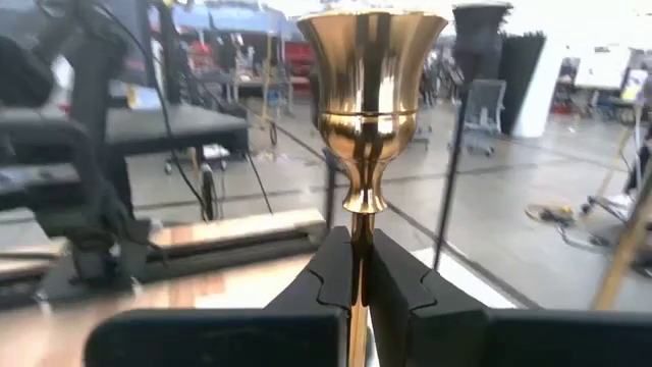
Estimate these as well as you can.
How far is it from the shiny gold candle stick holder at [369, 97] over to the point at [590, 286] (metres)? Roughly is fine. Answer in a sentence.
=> They're about 2.4 m apart.
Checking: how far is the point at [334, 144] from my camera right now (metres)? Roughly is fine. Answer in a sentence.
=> The point at [334, 144] sits about 0.1 m away.
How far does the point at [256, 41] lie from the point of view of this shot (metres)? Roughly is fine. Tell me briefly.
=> Looks like 4.4 m.
